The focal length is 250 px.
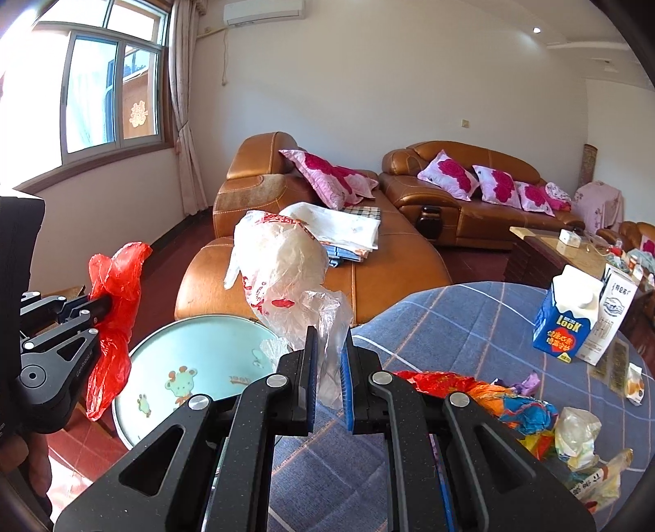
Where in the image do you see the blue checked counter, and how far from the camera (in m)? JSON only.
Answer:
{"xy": [471, 327], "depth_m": 0.268}

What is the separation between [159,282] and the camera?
1.496 m

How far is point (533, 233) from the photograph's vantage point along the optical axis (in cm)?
109.2

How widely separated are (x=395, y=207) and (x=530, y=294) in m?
1.343

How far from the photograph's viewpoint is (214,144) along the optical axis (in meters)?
2.193

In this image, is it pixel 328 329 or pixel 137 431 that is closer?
pixel 328 329

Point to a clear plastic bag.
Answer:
[283, 270]

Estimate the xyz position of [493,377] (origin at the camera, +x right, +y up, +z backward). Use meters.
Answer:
(0.181, -0.116, -0.206)

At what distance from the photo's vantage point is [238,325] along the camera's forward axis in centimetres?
31.1

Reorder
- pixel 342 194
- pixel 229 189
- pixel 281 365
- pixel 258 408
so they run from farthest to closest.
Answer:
pixel 342 194, pixel 229 189, pixel 281 365, pixel 258 408

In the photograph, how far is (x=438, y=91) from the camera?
1956 millimetres

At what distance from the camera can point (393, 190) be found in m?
1.816

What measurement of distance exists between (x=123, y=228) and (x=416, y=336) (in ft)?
6.389

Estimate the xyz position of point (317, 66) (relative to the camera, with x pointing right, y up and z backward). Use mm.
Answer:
(-67, 1960, -1876)

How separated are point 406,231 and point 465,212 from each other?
844 millimetres

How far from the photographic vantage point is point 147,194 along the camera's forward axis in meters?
1.627

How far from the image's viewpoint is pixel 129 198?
141.5cm

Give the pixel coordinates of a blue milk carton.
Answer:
(567, 319)

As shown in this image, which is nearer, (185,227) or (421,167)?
(421,167)

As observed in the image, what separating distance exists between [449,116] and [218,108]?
2.395 m

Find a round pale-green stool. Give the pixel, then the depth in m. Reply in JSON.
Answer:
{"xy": [193, 360], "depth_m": 0.319}
